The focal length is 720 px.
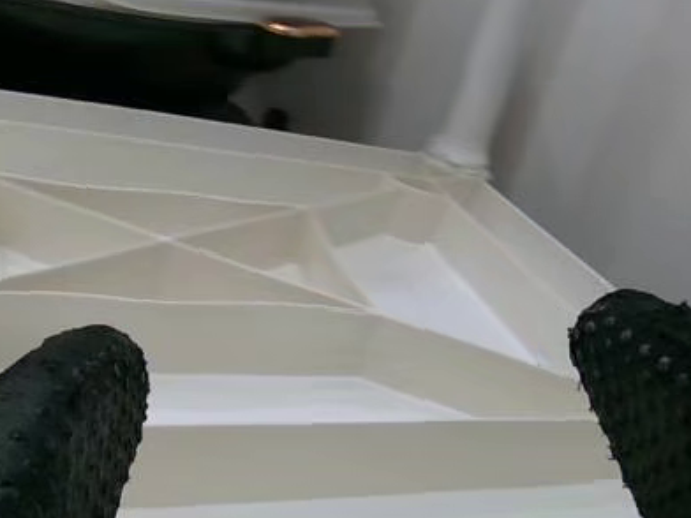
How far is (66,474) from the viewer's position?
0.07 m

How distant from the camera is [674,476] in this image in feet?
0.26

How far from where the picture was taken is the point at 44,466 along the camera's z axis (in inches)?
2.63

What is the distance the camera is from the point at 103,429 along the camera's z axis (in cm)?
8.3

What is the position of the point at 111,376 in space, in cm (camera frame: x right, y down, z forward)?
(-2.9, 1.5, 8.8)

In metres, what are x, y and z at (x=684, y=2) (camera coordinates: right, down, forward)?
(0.239, -0.181, 0.520)

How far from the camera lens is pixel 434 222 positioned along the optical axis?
18.53 inches

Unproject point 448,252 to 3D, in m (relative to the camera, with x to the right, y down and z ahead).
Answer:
(0.064, -0.004, 0.450)

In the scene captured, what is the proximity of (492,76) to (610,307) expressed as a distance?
0.45m

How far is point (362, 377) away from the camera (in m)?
0.28

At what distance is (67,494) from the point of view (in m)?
0.07

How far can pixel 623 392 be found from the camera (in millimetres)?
90

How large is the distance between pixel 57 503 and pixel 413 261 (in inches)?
14.67

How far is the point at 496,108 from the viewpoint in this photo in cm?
52.3

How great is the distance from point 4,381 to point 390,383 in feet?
0.71
